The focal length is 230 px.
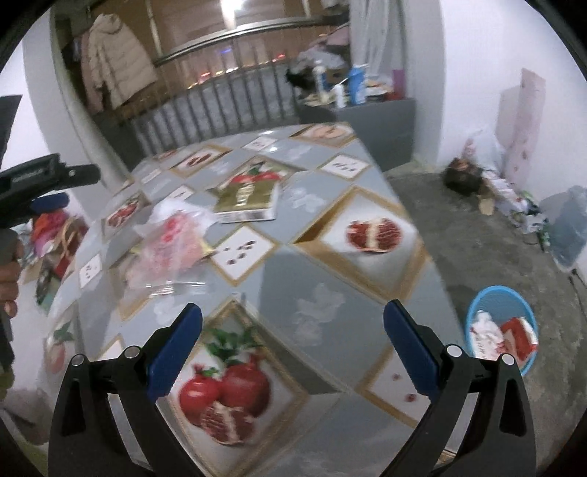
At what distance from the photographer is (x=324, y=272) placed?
0.209m

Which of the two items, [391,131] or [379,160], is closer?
[391,131]

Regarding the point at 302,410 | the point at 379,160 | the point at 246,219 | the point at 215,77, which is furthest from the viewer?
the point at 215,77

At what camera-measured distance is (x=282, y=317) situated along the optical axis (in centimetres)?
18.5

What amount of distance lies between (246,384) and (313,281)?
108 millimetres

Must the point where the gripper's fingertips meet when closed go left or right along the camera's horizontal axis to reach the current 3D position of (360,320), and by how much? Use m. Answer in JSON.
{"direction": "right", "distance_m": 0.056}

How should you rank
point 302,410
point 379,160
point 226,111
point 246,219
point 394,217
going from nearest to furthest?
point 302,410 < point 394,217 < point 246,219 < point 379,160 < point 226,111

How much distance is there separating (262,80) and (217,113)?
568 mm

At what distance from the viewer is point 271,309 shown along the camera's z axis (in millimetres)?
192

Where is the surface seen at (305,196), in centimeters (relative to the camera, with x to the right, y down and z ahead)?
(1.9, -6.2, 29.5)

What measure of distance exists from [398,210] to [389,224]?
0.032 meters

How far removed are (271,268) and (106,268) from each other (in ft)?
0.919

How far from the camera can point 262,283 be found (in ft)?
0.699

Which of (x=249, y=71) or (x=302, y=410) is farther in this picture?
(x=249, y=71)

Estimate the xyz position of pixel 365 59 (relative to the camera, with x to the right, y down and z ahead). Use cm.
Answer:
(42.9, -105.4, 93.4)

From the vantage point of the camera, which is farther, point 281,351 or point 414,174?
point 414,174

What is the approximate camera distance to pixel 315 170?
0.335 metres

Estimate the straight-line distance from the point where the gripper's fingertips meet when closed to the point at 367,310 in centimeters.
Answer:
8.0

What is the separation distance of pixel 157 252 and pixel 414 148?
142.8 cm

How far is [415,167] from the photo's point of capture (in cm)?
113.2

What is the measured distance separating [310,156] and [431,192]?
0.911 metres

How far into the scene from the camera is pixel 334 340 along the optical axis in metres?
0.163

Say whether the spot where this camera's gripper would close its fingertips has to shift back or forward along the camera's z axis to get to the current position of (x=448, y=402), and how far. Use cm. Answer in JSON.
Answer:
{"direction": "back", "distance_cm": 8.9}

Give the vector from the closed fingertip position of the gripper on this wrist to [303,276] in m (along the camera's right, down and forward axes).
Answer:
(0.011, -0.005, 0.081)

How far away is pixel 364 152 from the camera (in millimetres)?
359

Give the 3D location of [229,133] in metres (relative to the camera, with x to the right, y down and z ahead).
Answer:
(-0.622, -1.113, 2.064)

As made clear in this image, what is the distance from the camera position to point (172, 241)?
0.246m
